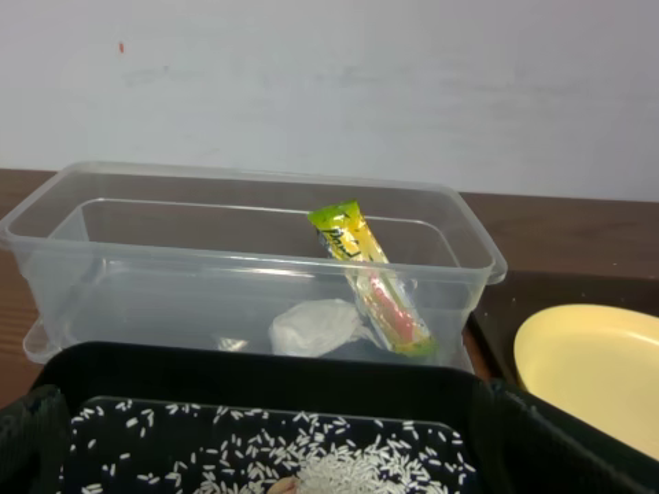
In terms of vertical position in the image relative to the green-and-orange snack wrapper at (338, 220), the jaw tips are further down.
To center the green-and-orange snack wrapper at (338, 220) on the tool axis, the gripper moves 0.055 meters to the right and 0.059 meters down.
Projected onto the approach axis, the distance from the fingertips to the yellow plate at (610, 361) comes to 0.191 meters.
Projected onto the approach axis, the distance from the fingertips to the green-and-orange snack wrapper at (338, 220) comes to 0.246 meters.
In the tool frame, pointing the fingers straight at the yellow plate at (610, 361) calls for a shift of 0.259 meters to the right and 0.151 meters down.
